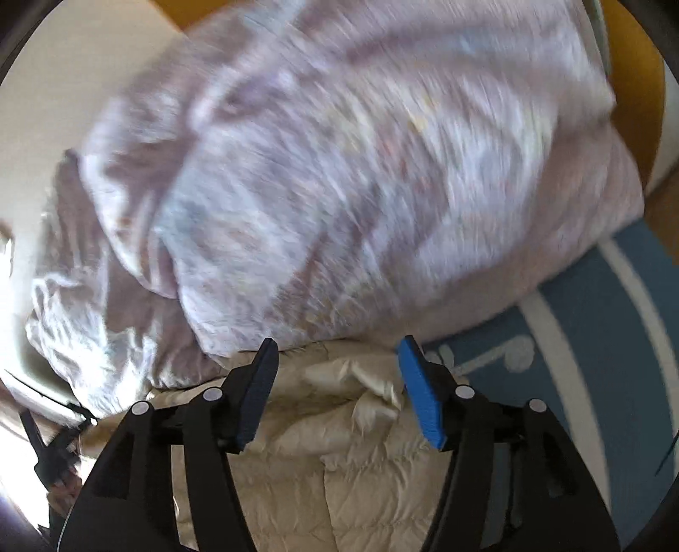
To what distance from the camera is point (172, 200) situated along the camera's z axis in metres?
0.149

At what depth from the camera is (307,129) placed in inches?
4.77

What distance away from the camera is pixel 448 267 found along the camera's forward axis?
165 mm

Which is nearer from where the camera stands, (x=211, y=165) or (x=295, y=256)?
(x=211, y=165)

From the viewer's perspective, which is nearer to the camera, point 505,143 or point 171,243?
point 505,143

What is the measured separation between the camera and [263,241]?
0.162 meters

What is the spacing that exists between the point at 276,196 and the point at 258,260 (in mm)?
49

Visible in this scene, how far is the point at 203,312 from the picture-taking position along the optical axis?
0.700 ft

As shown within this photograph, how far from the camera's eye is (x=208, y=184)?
0.465 feet

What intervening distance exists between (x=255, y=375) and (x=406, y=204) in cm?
11.4

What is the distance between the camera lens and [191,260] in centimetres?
17.6

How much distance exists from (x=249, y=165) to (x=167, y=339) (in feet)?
0.774

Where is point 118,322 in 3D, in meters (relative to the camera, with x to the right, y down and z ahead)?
(-0.297, 0.063, 0.257)

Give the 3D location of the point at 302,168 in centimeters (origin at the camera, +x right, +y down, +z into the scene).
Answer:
(-2.0, -5.8, 13.2)

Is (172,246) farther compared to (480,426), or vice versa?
(172,246)

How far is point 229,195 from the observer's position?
0.145 meters

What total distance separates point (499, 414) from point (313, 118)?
14.9cm

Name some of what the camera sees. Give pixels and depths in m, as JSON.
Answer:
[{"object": "white music note", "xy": [505, 353], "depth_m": 0.204}]
